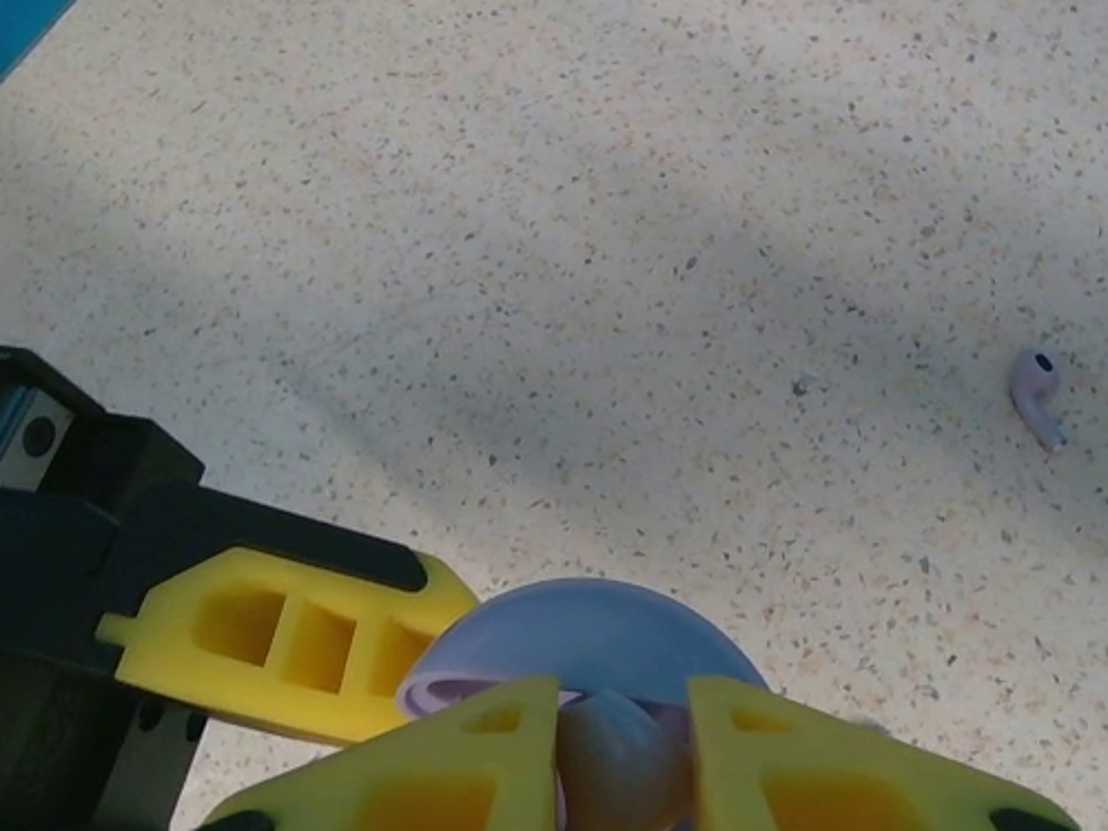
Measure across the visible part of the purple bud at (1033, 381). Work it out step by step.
Physical size ≈ 3.0 cm
Opposite edges: (1031, 348), (1037, 441)
Size in pixels = √((1037 - 1031)² + (441 - 348)²) = 93 px
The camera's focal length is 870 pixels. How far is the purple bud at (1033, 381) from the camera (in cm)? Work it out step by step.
Distance = focal length × physical size / size in pixels = 870 × 3.0 / 93 = 28.1 cm
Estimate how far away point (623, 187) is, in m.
0.347
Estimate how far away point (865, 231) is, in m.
0.315
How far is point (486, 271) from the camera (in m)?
0.352
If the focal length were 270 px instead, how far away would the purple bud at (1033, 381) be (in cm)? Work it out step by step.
Distance = focal length × physical size / size in pixels = 270 × 3.0 / 93 = 8.7 cm
